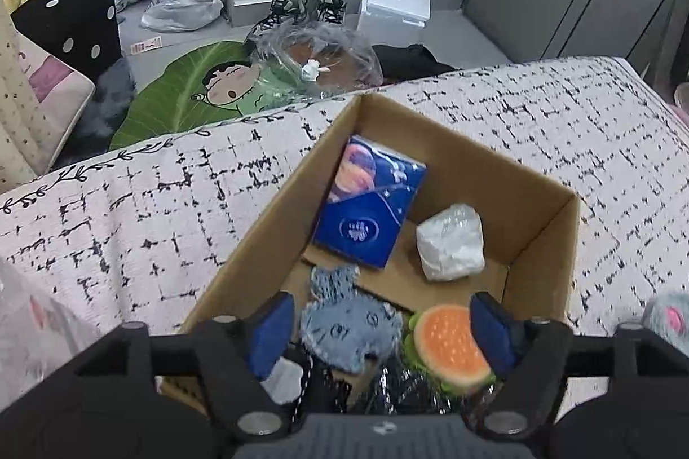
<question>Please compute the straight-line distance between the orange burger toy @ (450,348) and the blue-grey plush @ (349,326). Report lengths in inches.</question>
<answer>2.4 inches.</answer>
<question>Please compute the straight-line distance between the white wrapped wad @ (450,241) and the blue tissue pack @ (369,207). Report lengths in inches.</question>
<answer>2.2 inches.</answer>
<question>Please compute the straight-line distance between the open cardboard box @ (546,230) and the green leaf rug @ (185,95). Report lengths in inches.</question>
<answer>38.3 inches.</answer>
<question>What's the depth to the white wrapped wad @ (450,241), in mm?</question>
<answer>265 millimeters.</answer>
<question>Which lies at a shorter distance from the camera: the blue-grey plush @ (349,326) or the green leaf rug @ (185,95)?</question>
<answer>The blue-grey plush.</answer>
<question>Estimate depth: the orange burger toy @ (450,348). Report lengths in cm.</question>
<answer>22.4 centimeters.</answer>
